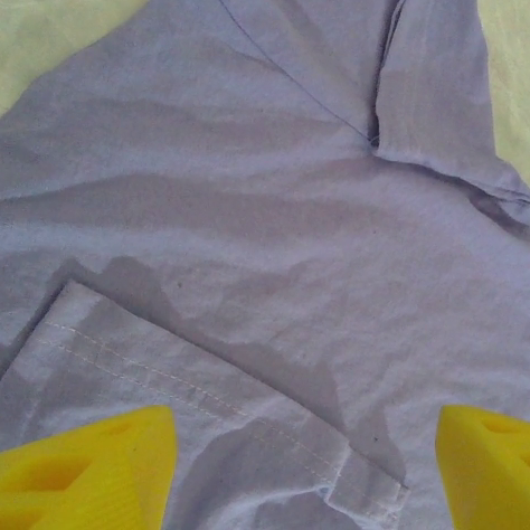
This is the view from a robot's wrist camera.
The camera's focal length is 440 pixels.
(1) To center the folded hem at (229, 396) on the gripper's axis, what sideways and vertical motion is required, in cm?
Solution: You'd move 3.1 centimetres to the left and 5.8 centimetres down.
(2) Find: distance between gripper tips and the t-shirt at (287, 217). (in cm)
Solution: Estimated at 11.3 centimetres.
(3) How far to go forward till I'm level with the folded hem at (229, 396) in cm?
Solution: Looks like 7.2 centimetres.
